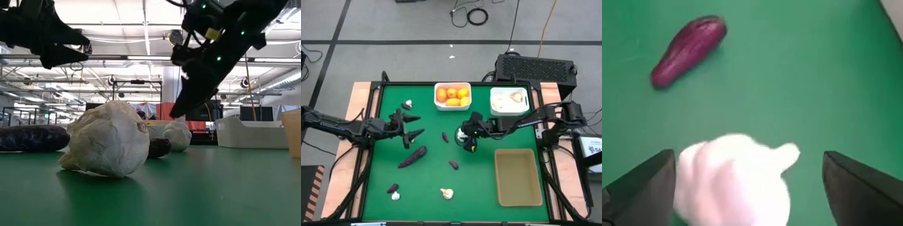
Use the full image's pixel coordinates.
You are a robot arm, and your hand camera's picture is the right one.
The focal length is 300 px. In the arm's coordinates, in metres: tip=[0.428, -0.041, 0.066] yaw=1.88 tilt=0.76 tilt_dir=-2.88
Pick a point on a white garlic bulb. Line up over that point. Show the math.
White garlic bulb: pixel (736, 193)
Going straight down, the gripper lands at: (747, 169)
Error right in the picture ≈ -0.005 m
Error up in the picture ≈ -0.010 m
Picture right, in the arm's axes = (cos(yaw), sin(yaw)) = (cos(1.88), sin(1.88)) = (-0.304, 0.953)
Picture up, in the arm's axes = (-sin(yaw), cos(yaw)) = (-0.953, -0.304)
Move = error right * picture right + error up * picture up = -0.005 * (-0.304, 0.953) + (-0.010) * (-0.953, -0.304) = (0.011, -0.002) m
Target = tip + move = (0.428, -0.041) + (0.011, -0.002) = (0.439, -0.043) m
Distance to move = sqrt(0.011^2 + (-0.002)^2) = 0.011 m
Lined up before the move (within 0.02 m)? 0.011 < 0.02, so yes
